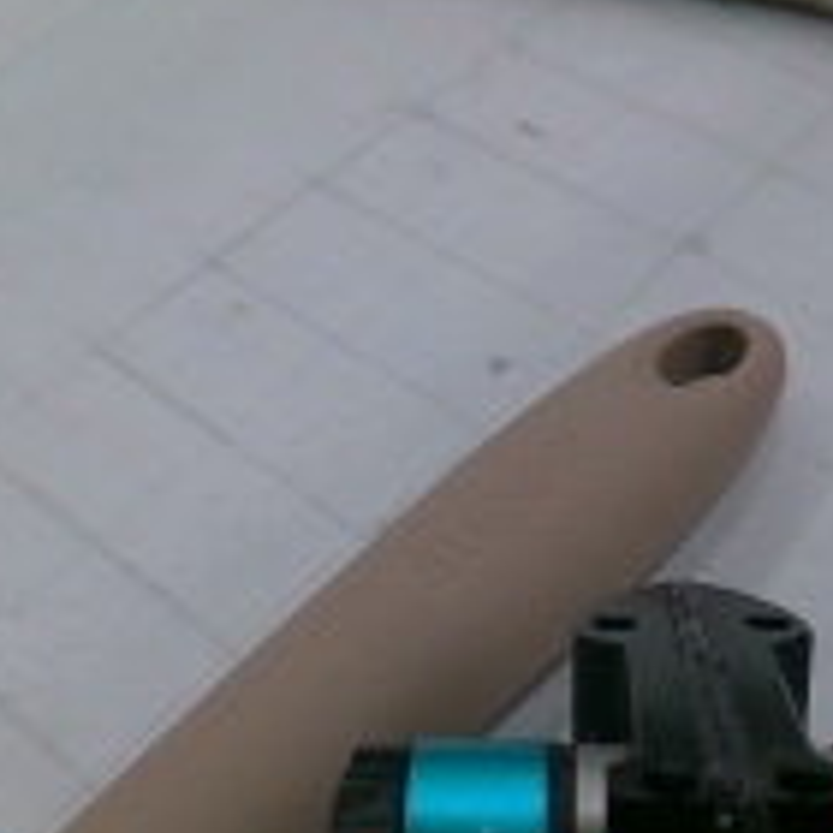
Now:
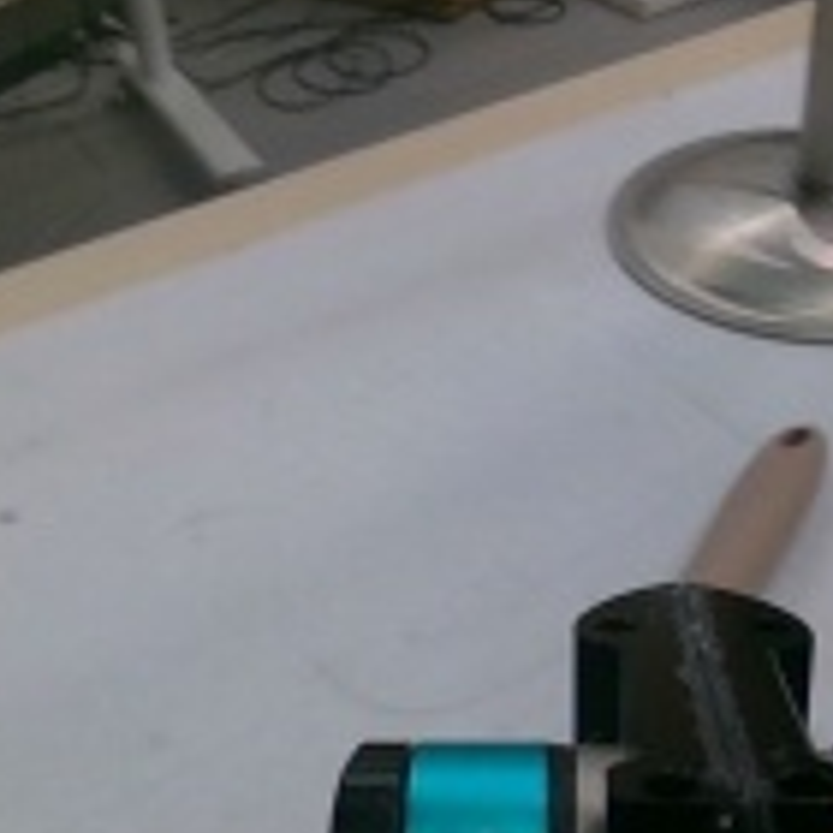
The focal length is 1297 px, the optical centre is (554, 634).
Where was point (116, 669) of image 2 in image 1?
out of view
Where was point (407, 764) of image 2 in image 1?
on the gripper
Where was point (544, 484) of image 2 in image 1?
out of view
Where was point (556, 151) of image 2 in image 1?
out of view
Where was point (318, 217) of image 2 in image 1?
out of view
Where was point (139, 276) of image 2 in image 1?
out of view
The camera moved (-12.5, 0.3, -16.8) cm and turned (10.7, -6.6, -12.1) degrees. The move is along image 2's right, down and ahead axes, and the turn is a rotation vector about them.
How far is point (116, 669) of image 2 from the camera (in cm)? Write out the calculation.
Same point in image 1: out of view, so can't triangulate
Depth ≈ 32.2 cm
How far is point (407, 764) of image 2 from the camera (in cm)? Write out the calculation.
Same point in image 1: it moves with the camera, so can't triangulate
Depth ≈ 7.2 cm
